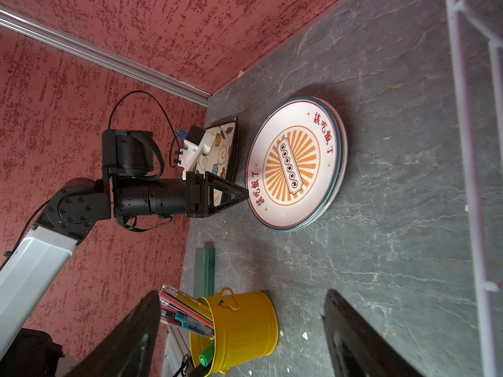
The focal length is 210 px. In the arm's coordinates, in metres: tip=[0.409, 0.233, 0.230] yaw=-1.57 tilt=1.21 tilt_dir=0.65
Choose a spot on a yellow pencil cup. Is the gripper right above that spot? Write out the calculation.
Yellow pencil cup: at (245, 319)
Spot straight below the gripper: (424, 285)
Offset right in the image ≈ -0.210 m
Offset up in the image ≈ -0.050 m
Image right, in the arm's axes = (cos(yaw), sin(yaw)) = (cos(-1.57), sin(-1.57)) = (0.001, -1.000)
Image up, in the arm's axes = (-sin(yaw), cos(yaw)) = (1.000, 0.001)
Move = offset right · image right + offset up · image up = -0.210 · (0.001, -1.000) + (-0.050) · (1.000, 0.001) = (-0.050, 0.210) m
Target = tip + move = (0.409, 0.233) + (-0.050, 0.210) = (0.359, 0.443) m
Distance to move = √((-0.050)² + 0.210²) = 0.216 m
Lined up (within 0.02 m)? 0.216 ≥ 0.02, so no
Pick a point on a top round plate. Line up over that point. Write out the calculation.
Top round plate: at (297, 156)
Spot straight below the gripper: (424, 285)
Offset right in the image ≈ -0.115 m
Offset up in the image ≈ 0.176 m
Image right, in the arm's axes = (cos(yaw), sin(yaw)) = (cos(-1.57), sin(-1.57)) = (0.001, -1.000)
Image up, in the arm's axes = (-sin(yaw), cos(yaw)) = (1.000, 0.001)
Move = offset right · image right + offset up · image up = -0.115 · (0.001, -1.000) + 0.176 · (1.000, 0.001) = (0.176, 0.115) m
Target = tip + move = (0.409, 0.233) + (0.176, 0.115) = (0.585, 0.348) m
Distance to move = √(0.176² + 0.115²) = 0.210 m
Lined up before moving (within 0.02 m)? 0.210 ≥ 0.02, so no
